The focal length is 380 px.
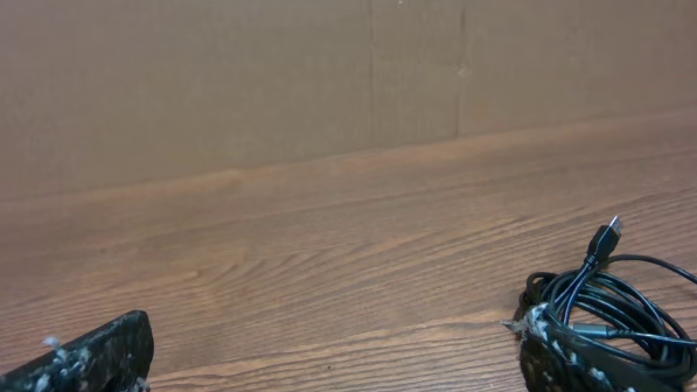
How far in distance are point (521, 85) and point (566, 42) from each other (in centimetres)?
9.4

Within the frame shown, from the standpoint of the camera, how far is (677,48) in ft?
2.173

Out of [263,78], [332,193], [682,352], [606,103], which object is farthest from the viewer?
[606,103]

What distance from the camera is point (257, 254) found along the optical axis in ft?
1.327

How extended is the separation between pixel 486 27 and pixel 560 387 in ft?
1.997

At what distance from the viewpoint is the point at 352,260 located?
0.385 m

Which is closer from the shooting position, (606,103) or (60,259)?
(60,259)

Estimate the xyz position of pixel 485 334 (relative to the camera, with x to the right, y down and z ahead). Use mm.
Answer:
(106, 108, 295)

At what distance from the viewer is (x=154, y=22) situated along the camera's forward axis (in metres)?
0.496

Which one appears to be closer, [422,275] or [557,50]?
[422,275]

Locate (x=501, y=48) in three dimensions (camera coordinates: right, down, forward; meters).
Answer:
(0.241, -0.233, 0.603)

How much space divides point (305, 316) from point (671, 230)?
0.381m

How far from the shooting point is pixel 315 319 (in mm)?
321

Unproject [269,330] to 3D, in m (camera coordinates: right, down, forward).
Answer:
(-0.066, 0.112, 0.313)

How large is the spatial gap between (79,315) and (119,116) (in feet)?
1.020

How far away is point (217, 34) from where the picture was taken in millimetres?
517

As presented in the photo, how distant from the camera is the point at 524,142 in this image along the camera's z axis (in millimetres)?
611

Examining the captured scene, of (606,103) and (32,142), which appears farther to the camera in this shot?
(606,103)

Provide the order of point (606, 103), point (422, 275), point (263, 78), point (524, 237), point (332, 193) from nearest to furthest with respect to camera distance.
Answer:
point (422, 275), point (524, 237), point (332, 193), point (263, 78), point (606, 103)

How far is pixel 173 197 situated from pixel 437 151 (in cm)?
40.6

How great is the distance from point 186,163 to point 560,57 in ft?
2.072

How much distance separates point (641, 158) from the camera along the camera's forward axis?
1.758 feet

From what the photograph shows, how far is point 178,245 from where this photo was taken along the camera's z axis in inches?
16.96
